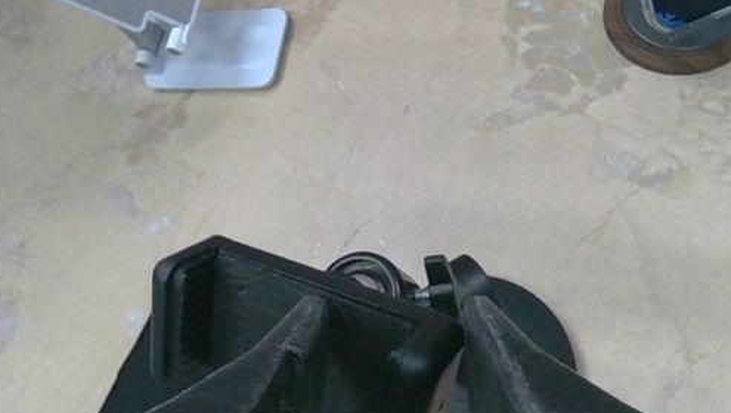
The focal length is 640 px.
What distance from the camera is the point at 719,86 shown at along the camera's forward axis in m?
0.369

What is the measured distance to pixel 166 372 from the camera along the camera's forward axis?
16.2cm

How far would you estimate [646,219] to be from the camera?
354 millimetres

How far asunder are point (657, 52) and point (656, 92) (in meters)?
0.024

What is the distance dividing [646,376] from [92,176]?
0.406 m

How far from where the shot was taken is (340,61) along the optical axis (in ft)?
1.511

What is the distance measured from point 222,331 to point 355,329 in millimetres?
39

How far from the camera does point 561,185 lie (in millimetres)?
378

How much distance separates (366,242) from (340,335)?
25.8 centimetres

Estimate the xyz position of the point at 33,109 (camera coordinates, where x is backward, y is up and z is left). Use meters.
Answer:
(-0.540, 0.078, 0.269)

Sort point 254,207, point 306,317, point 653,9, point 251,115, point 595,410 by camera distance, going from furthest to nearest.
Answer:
point 251,115 → point 254,207 → point 653,9 → point 306,317 → point 595,410

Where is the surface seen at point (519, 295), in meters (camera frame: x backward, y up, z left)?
(-0.353, -0.050, -0.086)

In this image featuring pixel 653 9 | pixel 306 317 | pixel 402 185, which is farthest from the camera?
pixel 402 185

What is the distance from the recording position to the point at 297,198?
43.0 centimetres

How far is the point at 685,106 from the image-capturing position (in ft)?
1.217

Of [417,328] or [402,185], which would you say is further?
[402,185]

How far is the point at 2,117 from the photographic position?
0.548 meters

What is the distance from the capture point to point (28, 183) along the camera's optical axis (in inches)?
20.10

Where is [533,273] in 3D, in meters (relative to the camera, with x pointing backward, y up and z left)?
(-0.363, -0.039, -0.097)

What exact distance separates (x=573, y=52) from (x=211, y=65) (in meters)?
0.258

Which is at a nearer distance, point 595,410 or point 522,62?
point 595,410

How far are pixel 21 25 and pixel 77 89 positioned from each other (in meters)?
0.106
